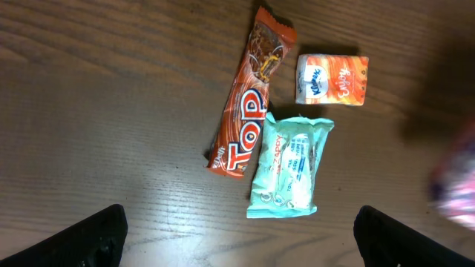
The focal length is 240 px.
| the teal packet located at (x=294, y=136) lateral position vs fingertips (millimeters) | right: 59 |
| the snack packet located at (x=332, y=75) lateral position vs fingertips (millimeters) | right: 96 |
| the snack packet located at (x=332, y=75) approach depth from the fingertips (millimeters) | 178 |
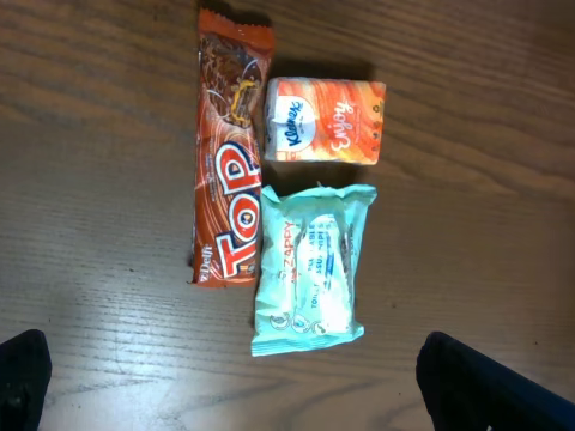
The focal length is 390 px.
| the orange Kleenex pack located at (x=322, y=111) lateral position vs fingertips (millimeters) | right: 58 |
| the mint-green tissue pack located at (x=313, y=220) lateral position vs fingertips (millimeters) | right: 54 |
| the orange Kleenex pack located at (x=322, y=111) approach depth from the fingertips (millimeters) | 176 |
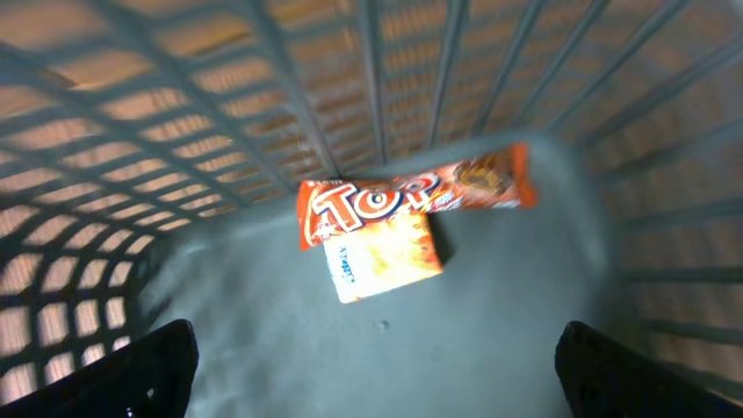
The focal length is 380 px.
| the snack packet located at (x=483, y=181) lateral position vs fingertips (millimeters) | right: 79 |
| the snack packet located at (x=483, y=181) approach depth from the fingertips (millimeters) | 183 |
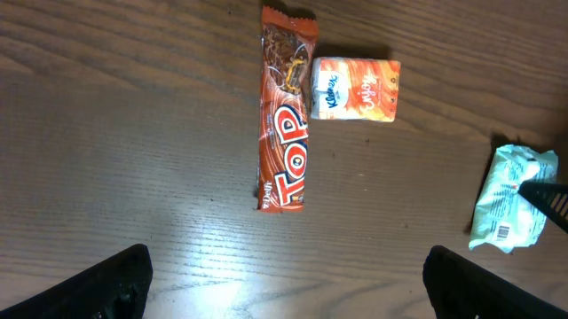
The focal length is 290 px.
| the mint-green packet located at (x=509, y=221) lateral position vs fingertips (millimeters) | right: 251 |
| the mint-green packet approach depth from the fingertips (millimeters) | 187 |
